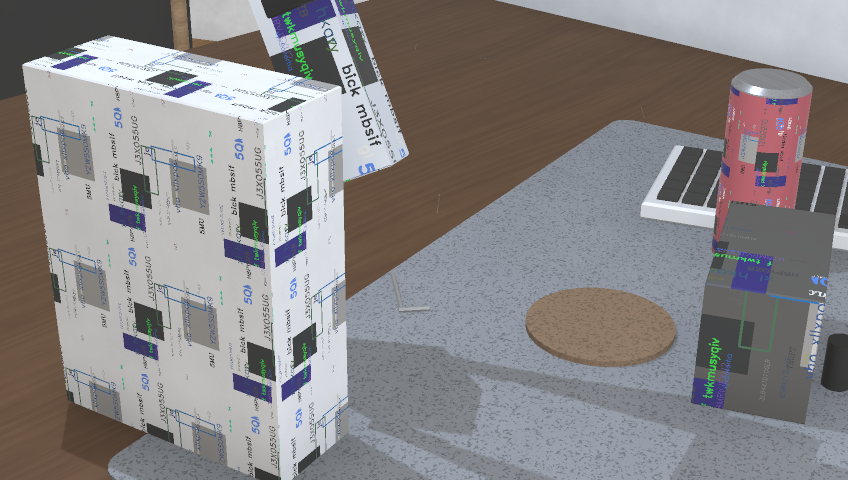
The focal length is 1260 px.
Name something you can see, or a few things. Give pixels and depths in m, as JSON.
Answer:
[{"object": "box", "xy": [196, 248], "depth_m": 0.619}, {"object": "cap", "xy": [836, 363], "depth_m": 0.734}]

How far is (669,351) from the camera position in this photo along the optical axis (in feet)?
2.566

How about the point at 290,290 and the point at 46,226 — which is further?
the point at 46,226

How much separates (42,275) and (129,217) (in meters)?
0.263

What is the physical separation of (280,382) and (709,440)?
24.3 centimetres

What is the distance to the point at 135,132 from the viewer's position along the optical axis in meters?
0.611

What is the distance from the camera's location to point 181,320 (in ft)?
2.116

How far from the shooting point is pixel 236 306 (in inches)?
24.36

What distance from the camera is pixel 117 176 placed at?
630 millimetres

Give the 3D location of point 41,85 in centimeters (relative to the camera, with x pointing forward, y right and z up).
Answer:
(63.5, -19.4, 7.8)

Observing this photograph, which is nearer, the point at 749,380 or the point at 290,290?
the point at 290,290

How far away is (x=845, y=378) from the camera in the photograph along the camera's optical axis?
0.738m

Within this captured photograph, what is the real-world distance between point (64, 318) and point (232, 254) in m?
0.145

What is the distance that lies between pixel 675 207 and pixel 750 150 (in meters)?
0.114

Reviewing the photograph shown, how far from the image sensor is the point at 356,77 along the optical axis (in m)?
0.654

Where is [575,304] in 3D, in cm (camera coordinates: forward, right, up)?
(82.7, 10.0, -4.3)

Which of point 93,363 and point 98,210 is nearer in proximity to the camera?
point 98,210

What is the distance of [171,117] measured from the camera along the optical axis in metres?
0.594
